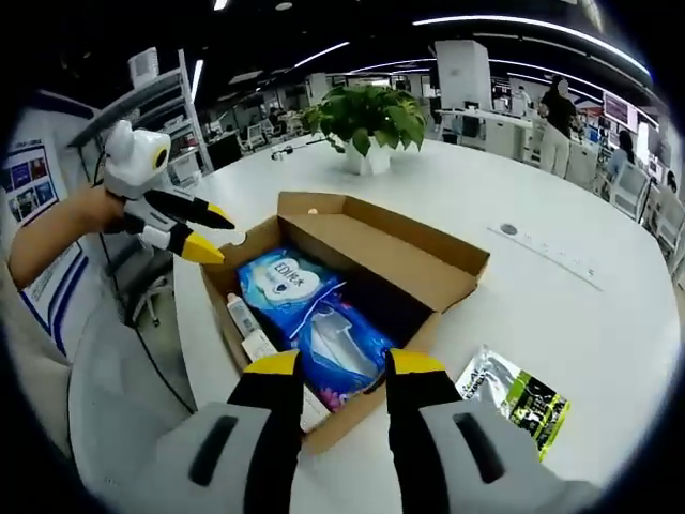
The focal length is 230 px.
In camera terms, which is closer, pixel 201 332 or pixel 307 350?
pixel 307 350

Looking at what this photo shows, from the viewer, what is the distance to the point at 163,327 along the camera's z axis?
4.163 ft

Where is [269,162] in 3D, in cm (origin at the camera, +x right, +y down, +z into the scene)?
(-39.9, -48.6, 109.3)

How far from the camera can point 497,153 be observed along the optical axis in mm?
2211

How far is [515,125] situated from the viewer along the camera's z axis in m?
1.820

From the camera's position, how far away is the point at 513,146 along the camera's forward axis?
196.9 centimetres

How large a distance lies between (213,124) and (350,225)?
22.194 feet

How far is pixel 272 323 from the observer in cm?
24.4

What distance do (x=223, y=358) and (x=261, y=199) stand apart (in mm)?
531

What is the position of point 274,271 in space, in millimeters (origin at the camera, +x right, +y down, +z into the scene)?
(-104, 28, 327)

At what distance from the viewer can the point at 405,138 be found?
589 millimetres

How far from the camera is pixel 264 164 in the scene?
107.9 cm

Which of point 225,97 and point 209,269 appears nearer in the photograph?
point 209,269

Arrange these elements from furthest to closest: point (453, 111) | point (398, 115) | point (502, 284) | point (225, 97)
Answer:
point (225, 97) > point (453, 111) > point (398, 115) > point (502, 284)

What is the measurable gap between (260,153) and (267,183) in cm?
80.5

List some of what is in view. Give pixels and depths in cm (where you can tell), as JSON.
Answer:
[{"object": "open brown cardboard shoe box", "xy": [397, 260]}, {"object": "green-and-black foil packet", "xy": [516, 397]}, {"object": "potted plant", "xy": [368, 115], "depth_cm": 51.4}, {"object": "white tube", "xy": [244, 318], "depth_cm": 27.2}]

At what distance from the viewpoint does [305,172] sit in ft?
2.632

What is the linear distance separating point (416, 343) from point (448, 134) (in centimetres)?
437.8
